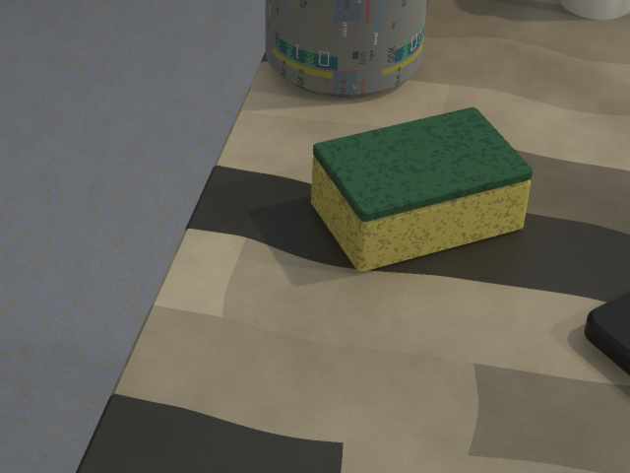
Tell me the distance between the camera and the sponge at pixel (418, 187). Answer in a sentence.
The depth of the sponge at pixel (418, 187) is 0.59 metres.
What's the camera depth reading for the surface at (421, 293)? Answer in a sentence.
In this image, the depth of the surface at (421, 293) is roughly 0.59 metres.
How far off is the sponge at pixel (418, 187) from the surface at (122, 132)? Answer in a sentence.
The sponge at pixel (418, 187) lies at a distance from the surface at (122, 132) of about 1.42 metres.
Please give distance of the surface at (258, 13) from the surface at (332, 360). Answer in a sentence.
A straight line from the surface at (258, 13) to the surface at (332, 360) would be 1.75 metres long.
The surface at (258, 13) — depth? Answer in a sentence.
Seen from the camera, the surface at (258, 13) lies at a depth of 2.24 metres.
